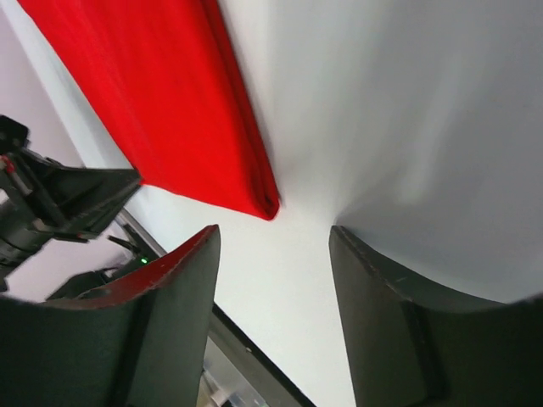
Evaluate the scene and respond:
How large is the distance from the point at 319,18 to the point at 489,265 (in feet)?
0.318

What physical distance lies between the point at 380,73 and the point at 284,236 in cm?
11.1

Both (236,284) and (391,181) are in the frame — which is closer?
(391,181)

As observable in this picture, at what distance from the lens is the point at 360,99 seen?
0.363 feet

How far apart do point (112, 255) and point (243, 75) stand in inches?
31.69

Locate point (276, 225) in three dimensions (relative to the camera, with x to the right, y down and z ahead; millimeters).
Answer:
(0, 11, 193)

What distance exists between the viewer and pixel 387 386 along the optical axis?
8.0 centimetres

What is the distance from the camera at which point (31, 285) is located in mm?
728

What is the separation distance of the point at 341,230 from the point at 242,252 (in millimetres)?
122

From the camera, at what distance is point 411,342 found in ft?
0.210

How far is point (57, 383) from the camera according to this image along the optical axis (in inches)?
1.69

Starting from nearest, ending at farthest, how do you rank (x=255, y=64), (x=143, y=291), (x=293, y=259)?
(x=143, y=291) → (x=255, y=64) → (x=293, y=259)

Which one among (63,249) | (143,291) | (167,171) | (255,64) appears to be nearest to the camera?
(143,291)

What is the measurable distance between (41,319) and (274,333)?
0.869ft

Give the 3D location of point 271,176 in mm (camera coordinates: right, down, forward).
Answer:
(-2, -15, 169)

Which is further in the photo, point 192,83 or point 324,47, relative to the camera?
point 192,83

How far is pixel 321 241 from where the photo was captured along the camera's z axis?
0.167 metres

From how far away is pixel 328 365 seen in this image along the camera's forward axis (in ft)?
0.788

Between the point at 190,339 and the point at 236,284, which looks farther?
the point at 236,284

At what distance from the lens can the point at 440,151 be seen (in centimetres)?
9.9

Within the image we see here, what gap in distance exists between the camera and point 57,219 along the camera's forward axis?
1.044 feet

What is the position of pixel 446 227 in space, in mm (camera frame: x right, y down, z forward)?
(57, 7, 110)
